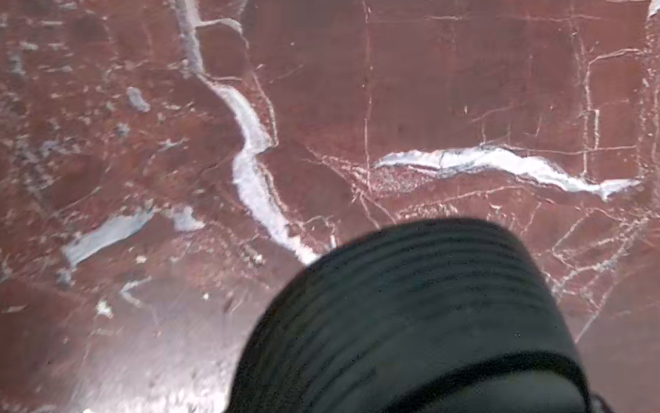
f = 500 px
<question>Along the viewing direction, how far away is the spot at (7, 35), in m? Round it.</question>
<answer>The camera is 0.19m from the spot at (7, 35).</answer>
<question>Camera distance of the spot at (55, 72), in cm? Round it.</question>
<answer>Around 20cm.</answer>
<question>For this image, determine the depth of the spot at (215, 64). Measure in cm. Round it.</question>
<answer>Its depth is about 20cm.</answer>
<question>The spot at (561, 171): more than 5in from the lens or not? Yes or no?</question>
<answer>yes</answer>
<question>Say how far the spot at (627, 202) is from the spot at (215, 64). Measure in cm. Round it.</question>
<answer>20cm or so.</answer>
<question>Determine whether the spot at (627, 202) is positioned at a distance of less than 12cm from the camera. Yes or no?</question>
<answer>no</answer>
